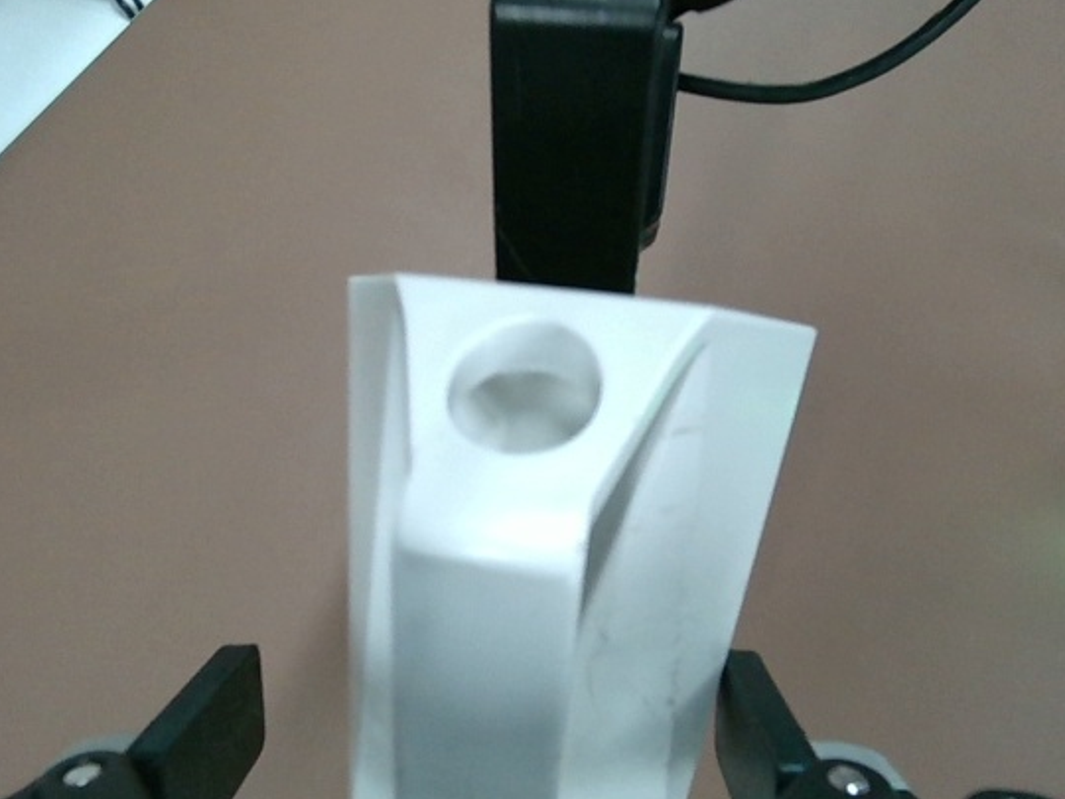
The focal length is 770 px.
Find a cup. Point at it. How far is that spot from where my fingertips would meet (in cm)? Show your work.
Where the fingertips would meet: pixel (486, 694), depth ≈ 16.4 cm
Cup: pixel (568, 594), depth ≈ 10.1 cm
Ahead = object depth − fingertip depth = 10.1 − 16.4 = -6.3 cm
Right of the fingertips ≈ 1.5 cm
Down from the fingertips ≈ -3.7 cm
Distance = √(ahead² + right² + down²) = √((-6.3)² + 1.5² + (-3.7)²) = 7.5 cm
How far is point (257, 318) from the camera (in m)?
0.579
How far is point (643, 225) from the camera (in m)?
0.184
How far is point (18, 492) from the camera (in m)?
0.513
